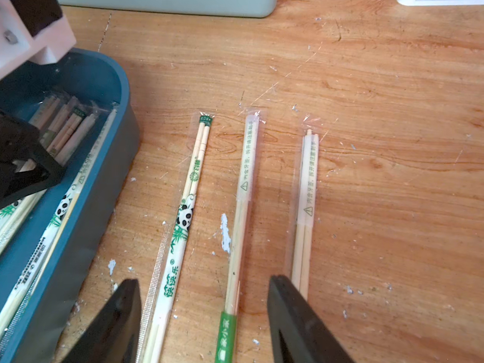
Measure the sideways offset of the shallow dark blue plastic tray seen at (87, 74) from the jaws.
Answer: 10.7 centimeters to the left, roughly.
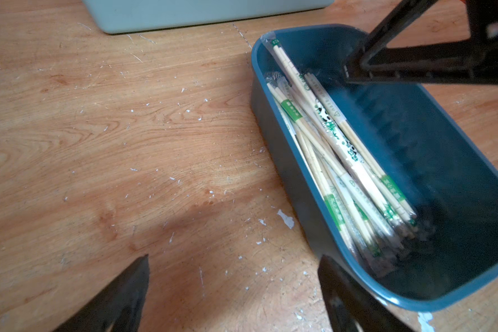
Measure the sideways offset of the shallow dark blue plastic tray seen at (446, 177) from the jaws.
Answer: 21.1 centimeters to the right, roughly.
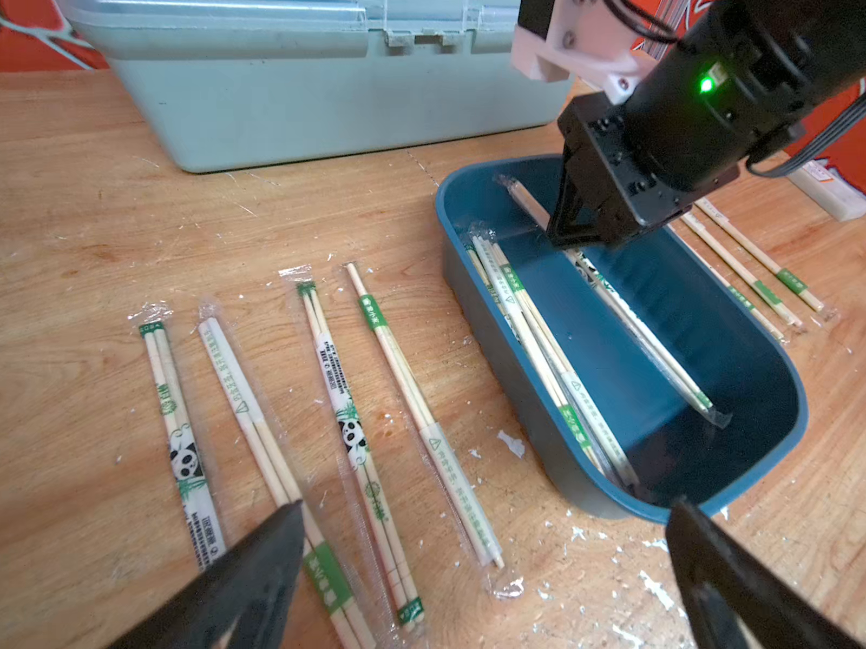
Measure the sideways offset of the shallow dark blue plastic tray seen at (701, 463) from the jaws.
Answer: 13.9 centimeters to the right, roughly.
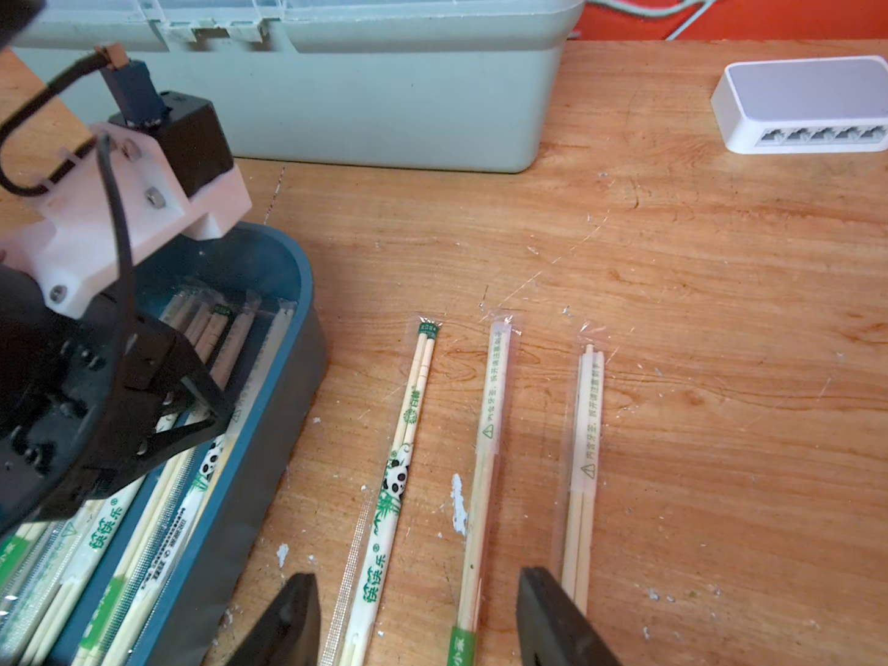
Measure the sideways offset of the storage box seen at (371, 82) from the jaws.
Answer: 3.3 centimeters to the left, roughly.
